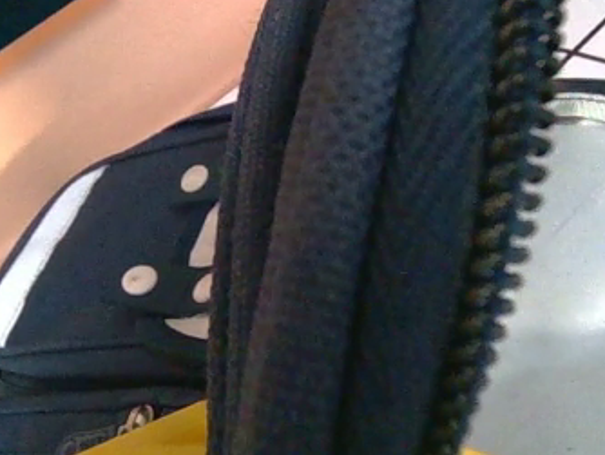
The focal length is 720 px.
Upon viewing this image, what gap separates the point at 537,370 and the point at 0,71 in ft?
1.201

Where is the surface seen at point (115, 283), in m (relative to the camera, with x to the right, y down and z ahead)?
(-0.080, 0.024, 0.305)

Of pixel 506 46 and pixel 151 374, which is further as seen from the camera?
pixel 151 374

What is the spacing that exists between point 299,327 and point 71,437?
9.53 inches

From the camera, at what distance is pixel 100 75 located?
0.493m

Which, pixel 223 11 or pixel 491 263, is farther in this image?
pixel 223 11

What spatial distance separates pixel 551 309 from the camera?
28.5 centimetres

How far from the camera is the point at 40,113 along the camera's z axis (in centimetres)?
47.5

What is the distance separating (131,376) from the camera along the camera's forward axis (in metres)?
0.277

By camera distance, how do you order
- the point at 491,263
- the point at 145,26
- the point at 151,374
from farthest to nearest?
the point at 145,26 > the point at 151,374 > the point at 491,263

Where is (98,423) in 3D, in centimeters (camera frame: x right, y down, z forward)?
(-7.7, 7.4, 27.2)

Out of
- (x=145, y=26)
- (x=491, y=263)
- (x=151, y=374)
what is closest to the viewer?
(x=491, y=263)

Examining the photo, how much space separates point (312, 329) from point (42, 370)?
0.867 feet

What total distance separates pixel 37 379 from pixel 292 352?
0.268 metres

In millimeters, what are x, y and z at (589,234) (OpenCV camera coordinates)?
(113, 3, 289)

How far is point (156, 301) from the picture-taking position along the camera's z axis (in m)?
0.289

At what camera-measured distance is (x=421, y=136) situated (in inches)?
2.11

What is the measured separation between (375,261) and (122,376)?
0.795ft

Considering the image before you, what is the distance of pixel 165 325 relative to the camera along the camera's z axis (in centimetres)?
28.1

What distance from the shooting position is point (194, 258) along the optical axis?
0.298 m

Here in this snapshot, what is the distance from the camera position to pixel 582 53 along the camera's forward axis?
443mm

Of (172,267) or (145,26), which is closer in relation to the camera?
(172,267)
